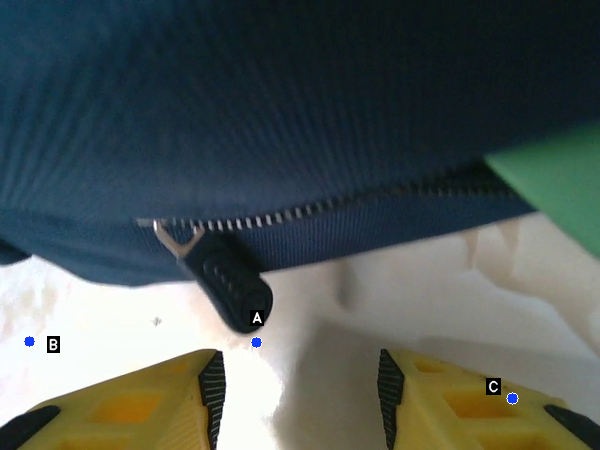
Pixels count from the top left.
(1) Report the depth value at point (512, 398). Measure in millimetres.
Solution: About 66 millimetres.
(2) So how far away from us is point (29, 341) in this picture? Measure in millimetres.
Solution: 164 millimetres from the camera.
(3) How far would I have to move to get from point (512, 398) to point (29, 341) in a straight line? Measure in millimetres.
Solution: Roughly 189 millimetres.
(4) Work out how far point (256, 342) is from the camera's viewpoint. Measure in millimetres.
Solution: The depth is 116 millimetres.
